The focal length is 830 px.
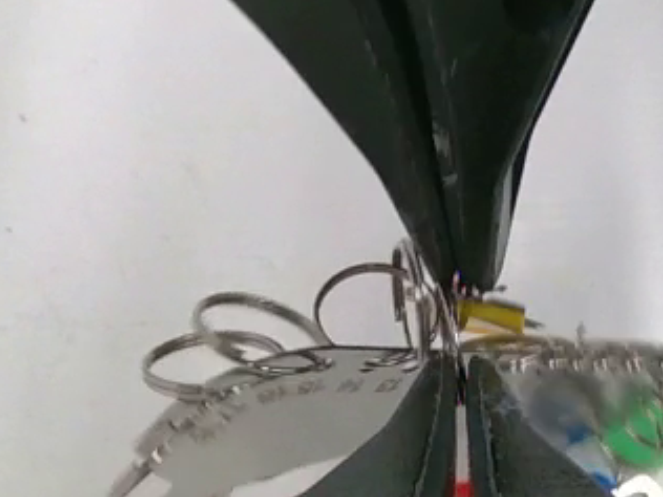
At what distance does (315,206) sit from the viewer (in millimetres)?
306

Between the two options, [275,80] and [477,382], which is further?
[275,80]

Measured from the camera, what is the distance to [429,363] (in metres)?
0.14

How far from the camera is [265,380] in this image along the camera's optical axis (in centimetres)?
14.4

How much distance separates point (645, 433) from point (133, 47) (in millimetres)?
252

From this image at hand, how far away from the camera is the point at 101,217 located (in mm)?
326

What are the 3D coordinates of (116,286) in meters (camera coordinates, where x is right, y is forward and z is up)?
(-0.076, 0.313, -0.014)

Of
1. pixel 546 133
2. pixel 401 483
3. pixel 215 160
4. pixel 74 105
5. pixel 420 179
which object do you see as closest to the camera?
pixel 401 483

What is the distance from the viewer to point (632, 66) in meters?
0.30

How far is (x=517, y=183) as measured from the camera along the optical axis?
129 millimetres

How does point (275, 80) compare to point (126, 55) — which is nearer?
point (275, 80)

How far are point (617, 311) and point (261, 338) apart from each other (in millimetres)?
118

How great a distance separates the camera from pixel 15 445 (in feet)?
0.98

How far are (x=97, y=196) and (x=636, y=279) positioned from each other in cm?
20.2

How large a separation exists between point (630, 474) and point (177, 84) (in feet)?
0.74

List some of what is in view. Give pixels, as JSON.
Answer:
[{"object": "keyring", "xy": [399, 288]}]

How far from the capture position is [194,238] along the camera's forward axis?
31.3 centimetres

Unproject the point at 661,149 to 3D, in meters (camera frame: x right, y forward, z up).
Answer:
(0.118, 0.282, 0.036)
